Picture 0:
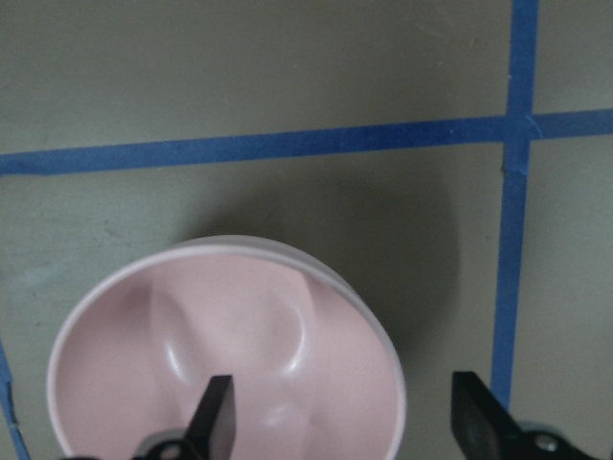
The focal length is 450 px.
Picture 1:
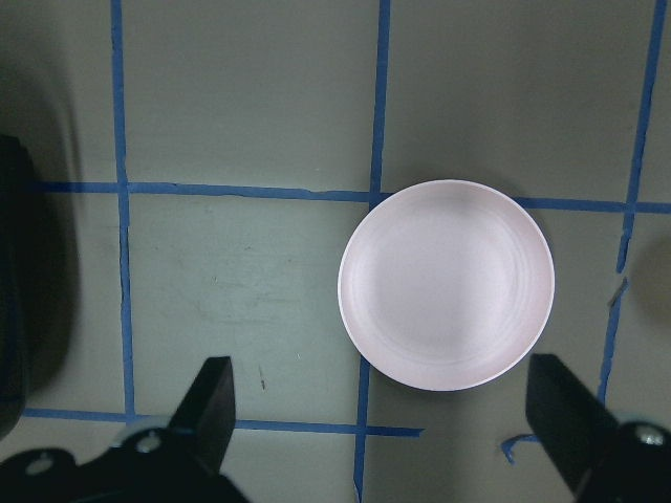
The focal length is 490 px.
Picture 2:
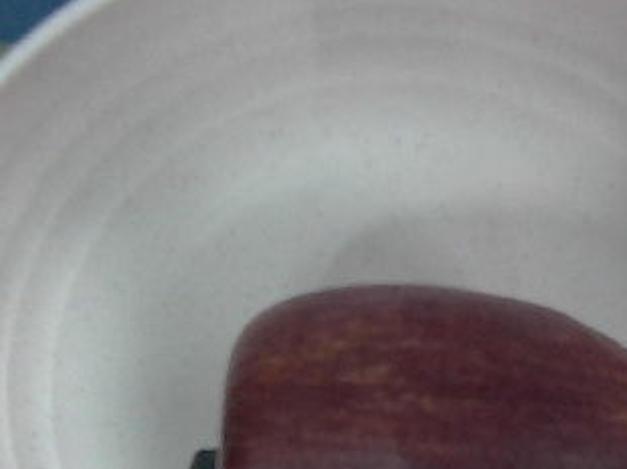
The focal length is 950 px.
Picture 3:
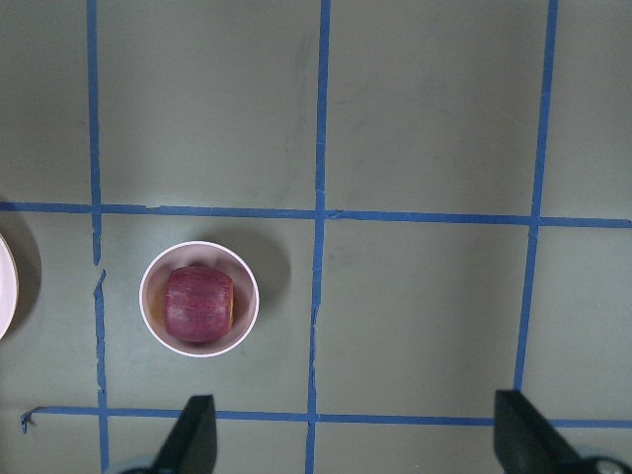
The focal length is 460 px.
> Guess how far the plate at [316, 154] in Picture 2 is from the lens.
It's 17.7 centimeters away.
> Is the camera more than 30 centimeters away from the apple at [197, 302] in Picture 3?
Yes
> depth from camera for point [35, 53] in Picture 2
Somewhere near 15.7 centimeters.
